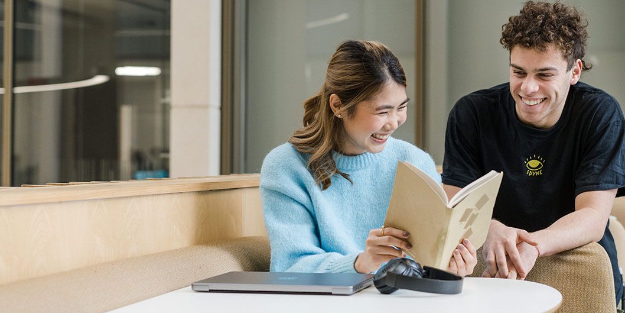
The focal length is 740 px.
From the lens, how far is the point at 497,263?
2.03 meters

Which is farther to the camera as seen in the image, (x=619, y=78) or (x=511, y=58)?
(x=619, y=78)

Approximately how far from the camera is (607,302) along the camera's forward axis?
6.81 ft

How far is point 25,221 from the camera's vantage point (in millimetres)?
1643

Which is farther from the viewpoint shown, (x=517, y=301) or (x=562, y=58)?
(x=562, y=58)

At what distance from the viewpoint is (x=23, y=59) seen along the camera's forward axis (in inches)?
230

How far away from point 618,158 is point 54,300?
1639 millimetres

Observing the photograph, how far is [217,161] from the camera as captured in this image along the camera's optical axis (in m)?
5.18

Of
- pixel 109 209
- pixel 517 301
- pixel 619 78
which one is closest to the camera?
pixel 517 301

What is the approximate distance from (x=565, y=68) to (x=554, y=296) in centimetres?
88

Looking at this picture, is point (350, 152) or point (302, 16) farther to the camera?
point (302, 16)

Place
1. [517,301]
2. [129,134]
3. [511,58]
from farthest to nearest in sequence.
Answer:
[129,134] → [511,58] → [517,301]

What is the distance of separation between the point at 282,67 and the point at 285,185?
3176 millimetres

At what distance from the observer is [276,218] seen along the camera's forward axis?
2.19 meters

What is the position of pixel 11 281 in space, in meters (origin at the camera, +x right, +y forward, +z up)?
(-0.64, 1.59, -0.27)

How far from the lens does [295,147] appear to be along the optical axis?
2.33 metres

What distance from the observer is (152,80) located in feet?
18.3

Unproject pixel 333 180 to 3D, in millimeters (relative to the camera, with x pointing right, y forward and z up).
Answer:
(66, 2313, -76)

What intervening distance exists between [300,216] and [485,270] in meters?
0.56

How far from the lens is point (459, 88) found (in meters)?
4.94

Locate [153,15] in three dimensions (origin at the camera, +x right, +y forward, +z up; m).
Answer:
(-1.19, 5.57, 1.06)

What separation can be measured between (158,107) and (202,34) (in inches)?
31.2

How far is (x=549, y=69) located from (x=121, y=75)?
4125mm
